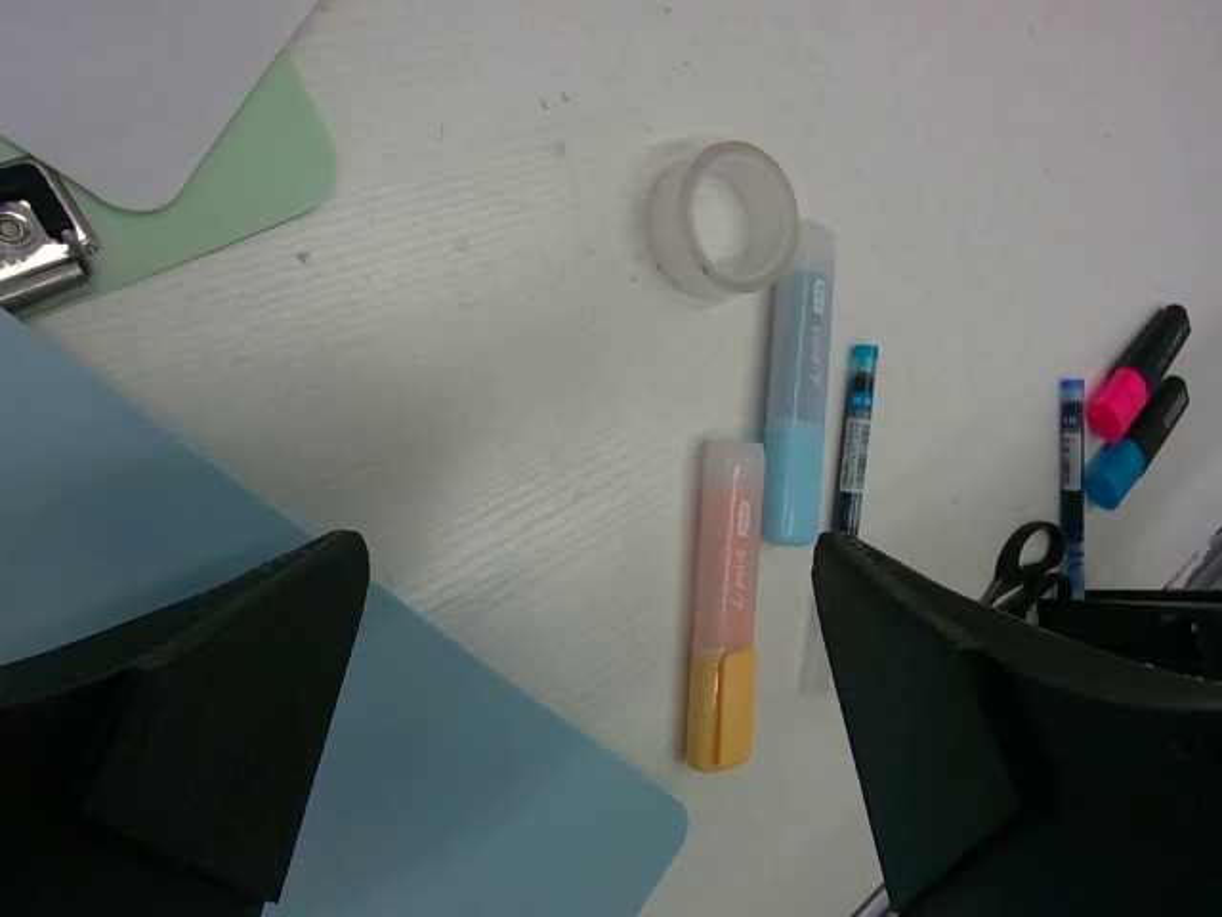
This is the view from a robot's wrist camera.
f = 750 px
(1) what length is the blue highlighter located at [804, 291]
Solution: 11.7cm.
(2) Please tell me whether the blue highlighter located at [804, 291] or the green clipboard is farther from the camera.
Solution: The blue highlighter.
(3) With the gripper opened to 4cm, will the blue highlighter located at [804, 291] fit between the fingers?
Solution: Yes.
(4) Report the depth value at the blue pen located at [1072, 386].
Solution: 38.8cm.
